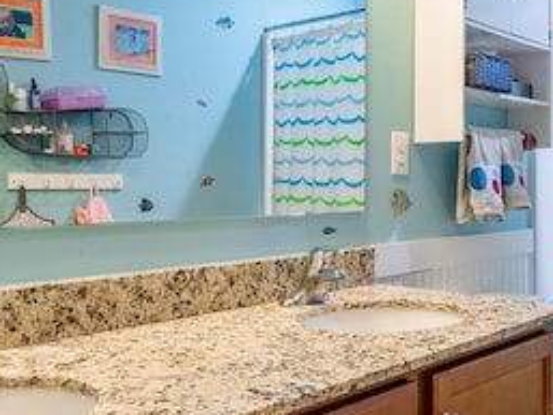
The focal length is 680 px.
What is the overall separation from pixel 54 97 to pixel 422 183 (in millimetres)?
1159

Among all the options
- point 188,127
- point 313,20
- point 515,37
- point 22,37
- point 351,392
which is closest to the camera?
point 351,392

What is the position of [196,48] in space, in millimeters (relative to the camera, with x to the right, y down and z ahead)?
(-165, -334, 1435)

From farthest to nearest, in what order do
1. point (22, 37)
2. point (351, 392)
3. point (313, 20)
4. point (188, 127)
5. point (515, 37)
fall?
point (515, 37)
point (313, 20)
point (188, 127)
point (22, 37)
point (351, 392)

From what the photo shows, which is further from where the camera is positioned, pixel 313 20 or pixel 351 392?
pixel 313 20

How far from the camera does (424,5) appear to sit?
6.21 feet

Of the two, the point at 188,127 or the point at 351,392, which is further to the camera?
the point at 188,127

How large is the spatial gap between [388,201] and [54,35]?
1022 mm

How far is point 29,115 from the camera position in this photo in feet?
3.84

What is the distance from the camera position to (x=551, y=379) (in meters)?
1.47

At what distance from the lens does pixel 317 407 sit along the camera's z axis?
94cm

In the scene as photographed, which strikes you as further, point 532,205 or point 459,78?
point 532,205

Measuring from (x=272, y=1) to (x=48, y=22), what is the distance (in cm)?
57

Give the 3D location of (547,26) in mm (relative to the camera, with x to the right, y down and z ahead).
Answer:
(898, -598, 2213)

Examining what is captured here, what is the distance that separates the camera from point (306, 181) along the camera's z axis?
5.49 ft

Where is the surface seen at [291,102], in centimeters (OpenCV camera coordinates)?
(4, -25, 161)

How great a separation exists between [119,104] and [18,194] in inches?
10.2

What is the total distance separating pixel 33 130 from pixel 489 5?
136 centimetres

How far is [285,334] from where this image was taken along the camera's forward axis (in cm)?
125

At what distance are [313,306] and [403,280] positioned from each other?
517 millimetres

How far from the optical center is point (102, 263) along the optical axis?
1286 mm

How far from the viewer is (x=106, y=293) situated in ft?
4.13

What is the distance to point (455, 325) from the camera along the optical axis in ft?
4.27
